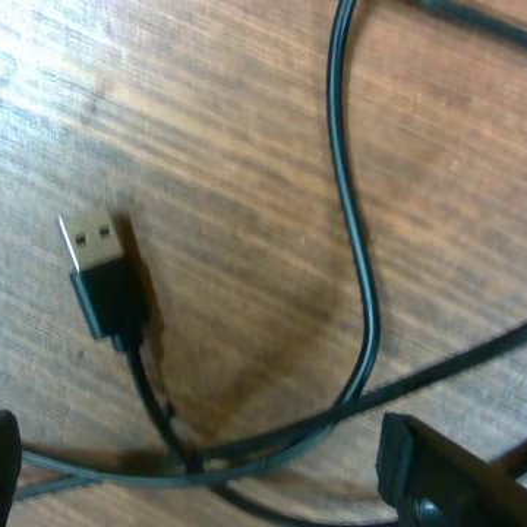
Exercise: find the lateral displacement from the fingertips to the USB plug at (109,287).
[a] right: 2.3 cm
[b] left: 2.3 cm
[b] left: 2.3 cm
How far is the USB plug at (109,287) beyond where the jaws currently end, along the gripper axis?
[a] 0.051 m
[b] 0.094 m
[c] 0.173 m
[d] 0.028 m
[d] 0.028 m
